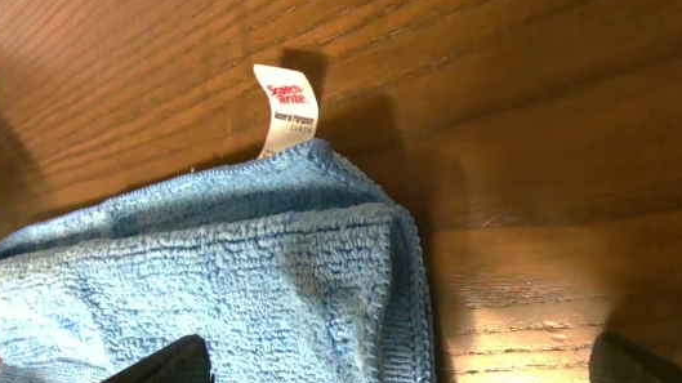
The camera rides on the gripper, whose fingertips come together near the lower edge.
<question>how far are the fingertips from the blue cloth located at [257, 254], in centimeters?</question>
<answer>That's about 5.3 centimeters.</answer>
